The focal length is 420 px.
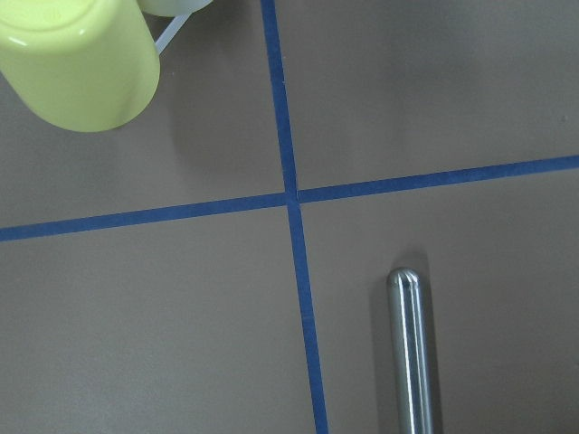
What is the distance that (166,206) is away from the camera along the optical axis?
0.312 m

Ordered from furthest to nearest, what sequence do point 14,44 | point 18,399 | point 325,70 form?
point 18,399 > point 325,70 > point 14,44

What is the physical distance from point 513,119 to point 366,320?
0.605 feet

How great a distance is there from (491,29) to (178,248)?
0.912ft

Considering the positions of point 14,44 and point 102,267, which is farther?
point 102,267

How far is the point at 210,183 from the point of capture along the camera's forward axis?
0.311m

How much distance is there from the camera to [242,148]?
1.012ft

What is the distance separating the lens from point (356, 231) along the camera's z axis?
31.6cm

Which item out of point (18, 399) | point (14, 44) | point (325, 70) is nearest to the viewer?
point (14, 44)

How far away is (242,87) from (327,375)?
228 mm

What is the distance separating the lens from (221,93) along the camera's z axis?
0.997 feet

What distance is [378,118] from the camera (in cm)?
30.7

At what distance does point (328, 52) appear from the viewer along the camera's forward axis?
302 mm

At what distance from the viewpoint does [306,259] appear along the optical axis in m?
0.318

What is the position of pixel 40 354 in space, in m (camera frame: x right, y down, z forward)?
(-0.193, 0.105, 0.324)

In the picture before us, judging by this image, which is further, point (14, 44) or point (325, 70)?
point (325, 70)

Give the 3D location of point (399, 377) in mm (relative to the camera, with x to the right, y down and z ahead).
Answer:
(84, 121, 323)

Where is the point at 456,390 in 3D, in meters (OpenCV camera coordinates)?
(0.131, 0.134, 0.330)

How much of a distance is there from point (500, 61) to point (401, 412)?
273 mm

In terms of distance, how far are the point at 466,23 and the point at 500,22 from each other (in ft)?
0.082

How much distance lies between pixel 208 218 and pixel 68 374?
16.5 cm

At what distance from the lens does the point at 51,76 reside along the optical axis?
0.168 m
